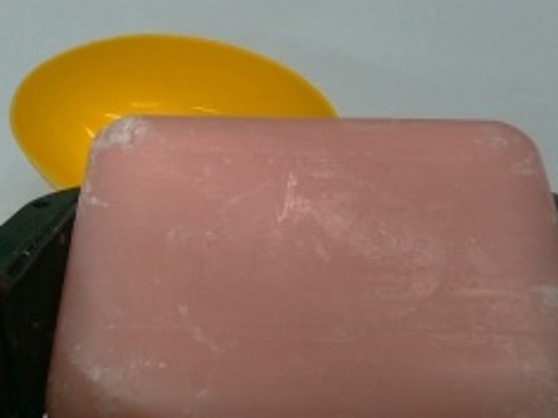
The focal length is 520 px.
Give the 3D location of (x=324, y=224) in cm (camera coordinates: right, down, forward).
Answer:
(0.7, 0.2, 7.6)

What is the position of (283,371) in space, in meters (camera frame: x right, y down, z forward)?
(0.001, 0.021, 0.067)

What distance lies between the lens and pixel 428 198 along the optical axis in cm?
7.9

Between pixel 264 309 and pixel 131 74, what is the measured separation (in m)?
0.158

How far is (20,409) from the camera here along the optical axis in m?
0.069

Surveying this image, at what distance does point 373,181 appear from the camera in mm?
80

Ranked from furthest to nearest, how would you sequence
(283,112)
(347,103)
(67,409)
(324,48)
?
1. (324,48)
2. (347,103)
3. (283,112)
4. (67,409)

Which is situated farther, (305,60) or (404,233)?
(305,60)

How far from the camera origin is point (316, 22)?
0.889ft

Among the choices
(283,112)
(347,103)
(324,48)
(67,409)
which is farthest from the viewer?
(324,48)

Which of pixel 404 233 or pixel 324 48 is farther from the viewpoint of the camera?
pixel 324 48

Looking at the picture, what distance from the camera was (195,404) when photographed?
0.065 m

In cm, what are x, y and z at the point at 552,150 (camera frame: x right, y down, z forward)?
(11.2, -2.4, 21.3)

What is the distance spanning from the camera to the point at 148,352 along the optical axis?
0.222ft

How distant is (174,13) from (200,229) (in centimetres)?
24.8

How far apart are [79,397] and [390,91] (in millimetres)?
206

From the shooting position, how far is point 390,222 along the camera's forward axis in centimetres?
7.7

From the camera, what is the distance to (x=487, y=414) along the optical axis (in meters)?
0.066

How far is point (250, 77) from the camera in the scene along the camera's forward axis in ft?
0.607

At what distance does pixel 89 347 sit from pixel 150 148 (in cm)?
3.1

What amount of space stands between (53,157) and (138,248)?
0.128 metres

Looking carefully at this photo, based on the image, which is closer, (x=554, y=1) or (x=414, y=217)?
(x=414, y=217)
